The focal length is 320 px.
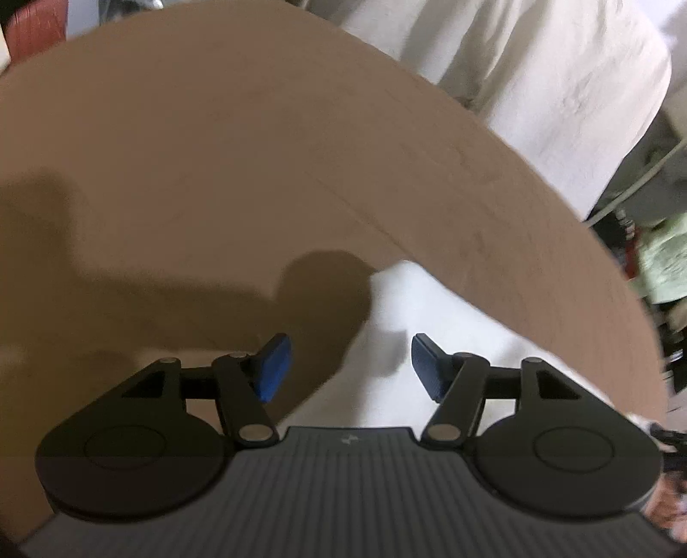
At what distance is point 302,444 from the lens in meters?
0.061

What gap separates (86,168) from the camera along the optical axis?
19.1cm

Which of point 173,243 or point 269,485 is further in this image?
point 173,243

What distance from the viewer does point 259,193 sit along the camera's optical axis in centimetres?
25.8

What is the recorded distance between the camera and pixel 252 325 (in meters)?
0.206

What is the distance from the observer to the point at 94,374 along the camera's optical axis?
0.469 feet

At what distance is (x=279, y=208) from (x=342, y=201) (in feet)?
0.212

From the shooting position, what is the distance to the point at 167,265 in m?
0.197

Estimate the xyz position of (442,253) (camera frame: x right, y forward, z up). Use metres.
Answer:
(0.097, 0.325, 0.028)

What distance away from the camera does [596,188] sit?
65.6cm

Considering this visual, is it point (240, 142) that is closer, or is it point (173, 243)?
point (173, 243)

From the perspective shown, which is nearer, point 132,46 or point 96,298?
point 96,298

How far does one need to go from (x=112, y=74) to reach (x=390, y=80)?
442mm

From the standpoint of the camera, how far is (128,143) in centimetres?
21.9

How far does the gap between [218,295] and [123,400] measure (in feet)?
0.470

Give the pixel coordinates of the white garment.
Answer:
[396,315]

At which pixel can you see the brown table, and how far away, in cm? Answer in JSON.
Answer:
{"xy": [215, 172], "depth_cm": 24.8}

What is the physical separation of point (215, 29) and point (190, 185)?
14.00 inches

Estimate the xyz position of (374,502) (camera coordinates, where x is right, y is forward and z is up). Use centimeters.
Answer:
(0.4, 4.6, -3.9)
